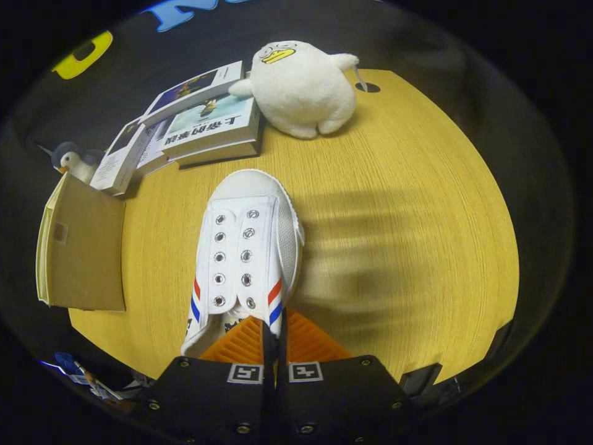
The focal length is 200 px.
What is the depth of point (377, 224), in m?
0.226
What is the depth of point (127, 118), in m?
0.495
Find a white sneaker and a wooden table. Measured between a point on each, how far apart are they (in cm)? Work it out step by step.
White sneaker: at (248, 247), depth ≈ 12.9 cm
Wooden table: at (399, 247), depth ≈ 21.0 cm
Offset across the image ≈ 16.4 cm
Depth offset = 21.0 - 12.9 = 8.1 cm
Distance = √(offset across the image² + depth offset²) = √(16.4² + 8.1²) = 18.3 cm
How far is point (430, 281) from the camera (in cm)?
18.5
